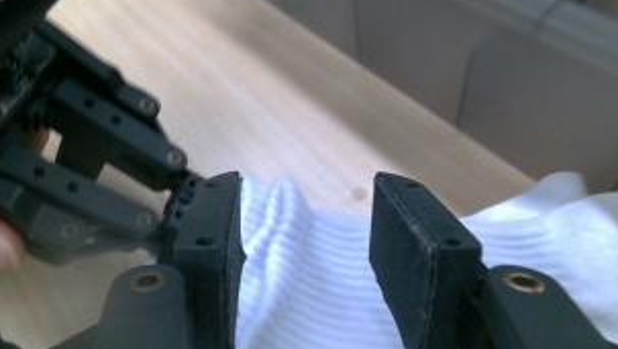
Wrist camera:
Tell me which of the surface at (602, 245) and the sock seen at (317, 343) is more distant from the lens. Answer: the sock seen at (317, 343)
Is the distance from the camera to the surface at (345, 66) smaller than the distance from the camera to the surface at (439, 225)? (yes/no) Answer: no
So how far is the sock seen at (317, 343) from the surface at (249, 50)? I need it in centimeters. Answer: 16.1 centimetres
